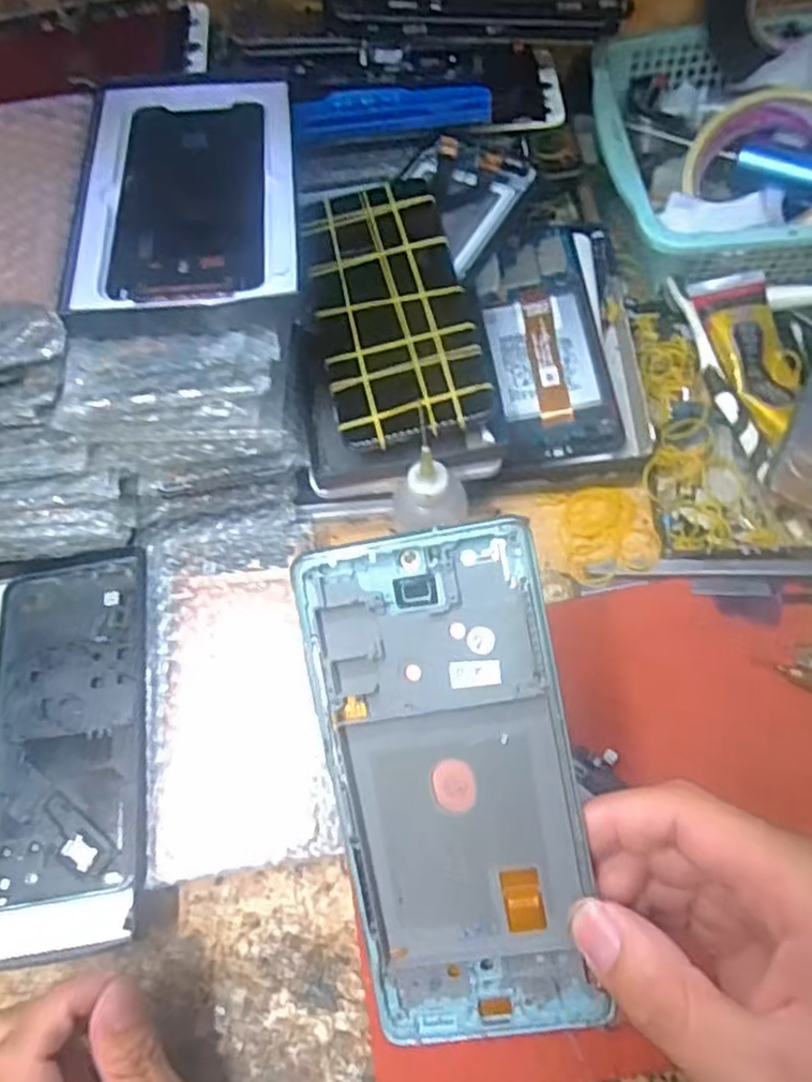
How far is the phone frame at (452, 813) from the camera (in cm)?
22.6
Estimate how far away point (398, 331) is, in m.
0.368
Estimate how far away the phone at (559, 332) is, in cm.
42.9
